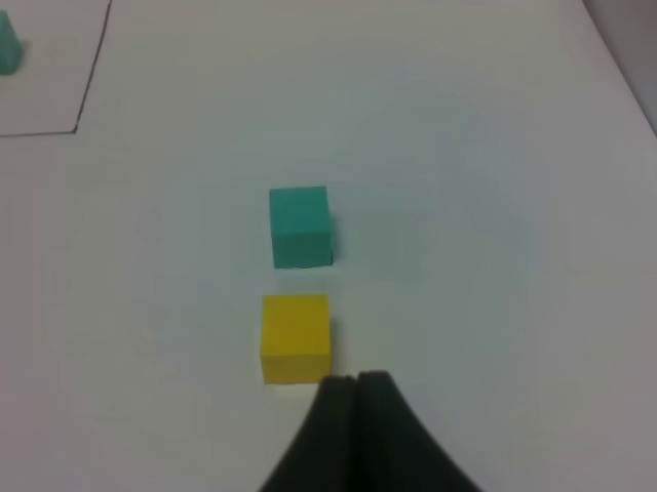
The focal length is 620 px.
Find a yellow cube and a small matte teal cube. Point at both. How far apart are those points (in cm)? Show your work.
Yellow cube: at (295, 343), depth ≈ 36.0 cm
Small matte teal cube: at (300, 215), depth ≈ 41.9 cm
Gap across the image ≈ 7.7 cm
Depth gap = 41.9 - 36.0 = 5.9 cm
Distance = √(gap across the image² + depth gap²) = √(7.7² + 5.9²) = 9.7 cm
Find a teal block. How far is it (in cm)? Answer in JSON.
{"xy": [10, 45], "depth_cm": 56.3}
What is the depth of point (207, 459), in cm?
35.6
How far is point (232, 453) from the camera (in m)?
0.359
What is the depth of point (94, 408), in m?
0.373
